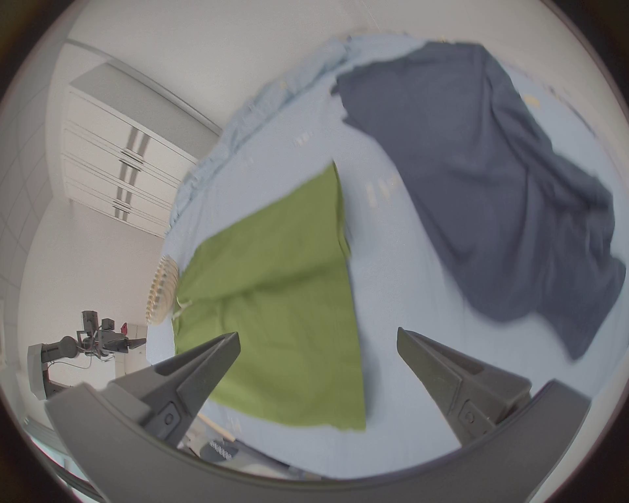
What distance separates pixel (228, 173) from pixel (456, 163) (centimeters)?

My estimate is 66.5 cm.

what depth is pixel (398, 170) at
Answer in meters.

Pixel (398, 170) sits about 0.179 m away.

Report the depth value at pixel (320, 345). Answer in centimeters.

The depth is 16.6 cm.

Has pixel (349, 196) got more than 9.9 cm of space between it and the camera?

yep

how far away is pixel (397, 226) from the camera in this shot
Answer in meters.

Maybe 0.170 m.

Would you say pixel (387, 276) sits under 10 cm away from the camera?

nope

